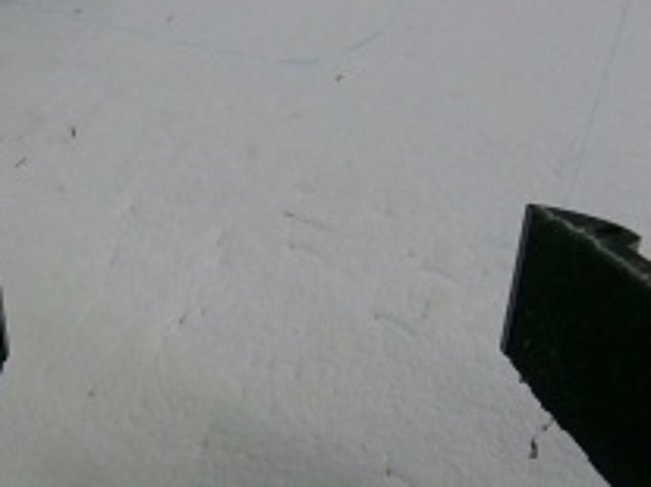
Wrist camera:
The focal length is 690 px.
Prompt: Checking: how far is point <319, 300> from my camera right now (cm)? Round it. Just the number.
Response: 17

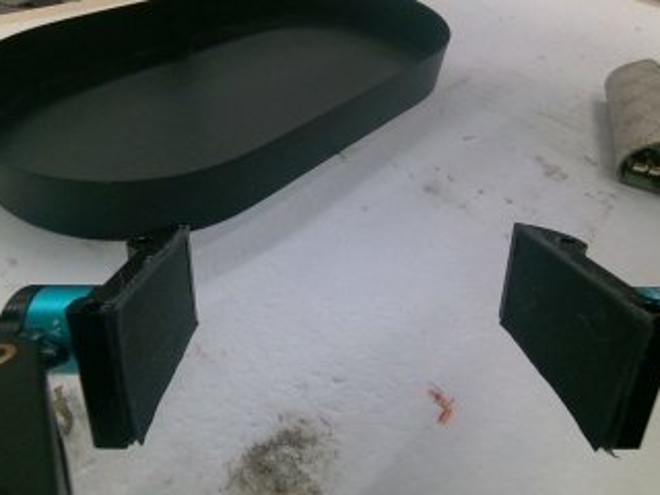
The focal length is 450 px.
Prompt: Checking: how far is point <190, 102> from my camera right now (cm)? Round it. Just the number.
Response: 25

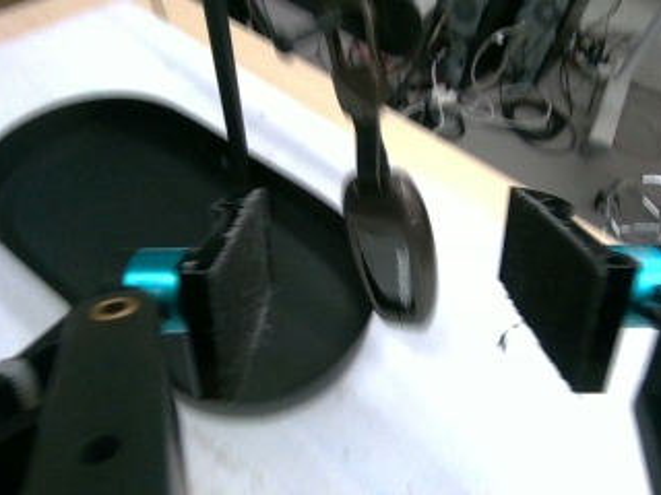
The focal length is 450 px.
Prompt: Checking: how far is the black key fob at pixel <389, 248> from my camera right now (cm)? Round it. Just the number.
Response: 20

